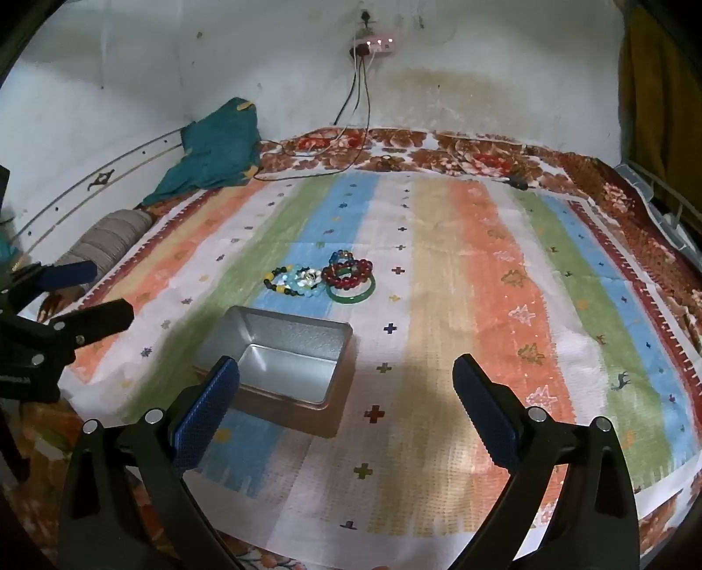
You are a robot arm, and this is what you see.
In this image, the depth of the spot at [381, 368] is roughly 11.1 inches.
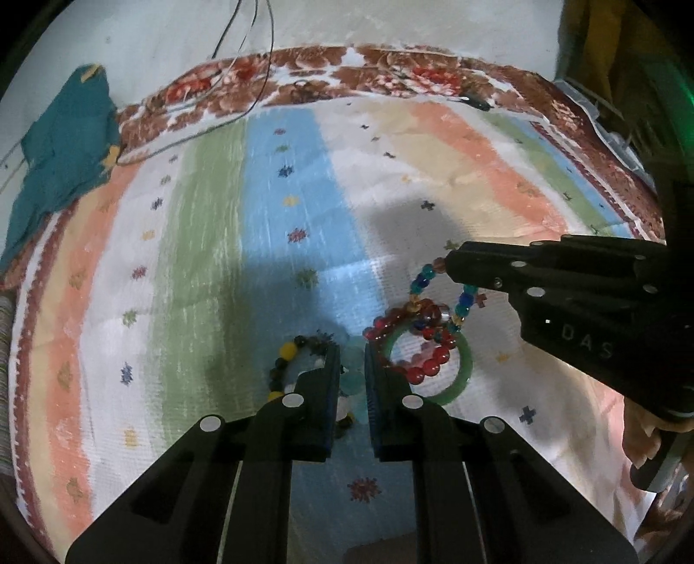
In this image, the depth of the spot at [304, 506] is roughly 5.3 inches.
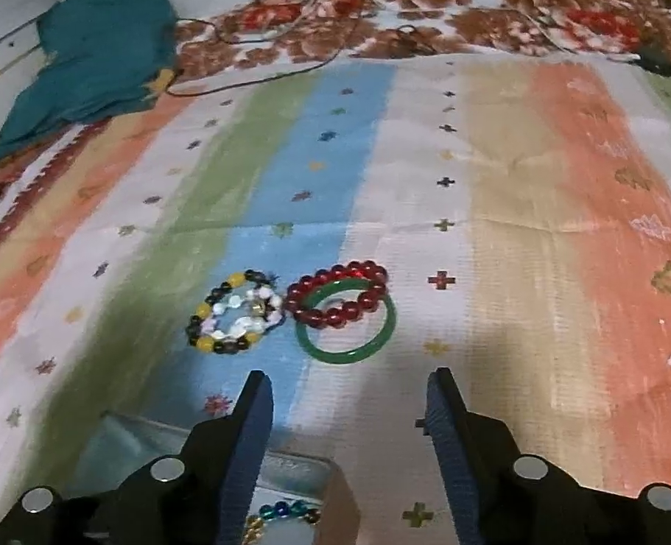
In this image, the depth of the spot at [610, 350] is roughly 10.1 inches.
